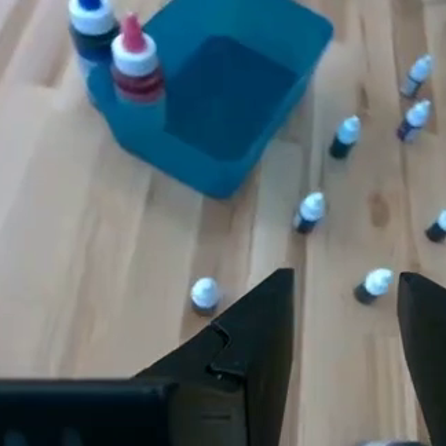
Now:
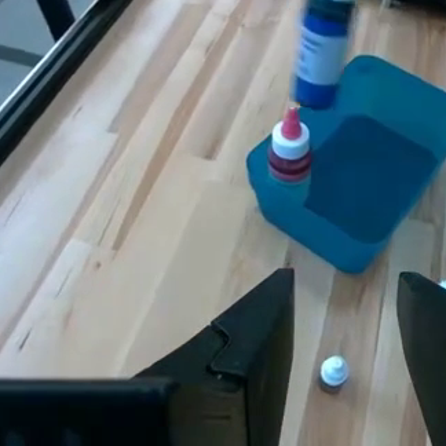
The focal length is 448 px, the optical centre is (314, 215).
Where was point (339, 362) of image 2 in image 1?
[208, 283]
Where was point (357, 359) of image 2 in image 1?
[229, 281]
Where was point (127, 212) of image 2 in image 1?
out of view
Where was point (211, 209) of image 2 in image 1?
[57, 142]
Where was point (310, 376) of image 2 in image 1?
[183, 302]
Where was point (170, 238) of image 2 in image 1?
[9, 177]
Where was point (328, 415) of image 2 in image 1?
hidden
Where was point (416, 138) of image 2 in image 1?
[279, 57]
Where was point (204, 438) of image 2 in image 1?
on the gripper
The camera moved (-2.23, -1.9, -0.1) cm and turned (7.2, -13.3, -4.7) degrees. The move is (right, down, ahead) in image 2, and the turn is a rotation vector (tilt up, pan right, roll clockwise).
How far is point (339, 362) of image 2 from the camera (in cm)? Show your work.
Match in image 1: (208, 283)
Lens distortion: small
With the camera's turn undone = (208, 283) rotated by (-7.2, 13.3, 4.7) degrees = (305, 335)
Disparity in x = 305 − 339 = -34 px
Pixels from centre = 305 − 314 = -9 px
Depth = (focal length × move right − pixels from centre × move ahead) ÷ disparity = (448 × (-2.23) − (-9) × (-0.1)) ÷ (-34) = (-999.04 − 0.9) ÷ (-34) = -999.94 ÷ (-34) = 29.4 cm
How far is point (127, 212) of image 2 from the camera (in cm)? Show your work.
Match in image 1: out of view, so can't triangulate
Estimated depth ≈ 38.6 cm
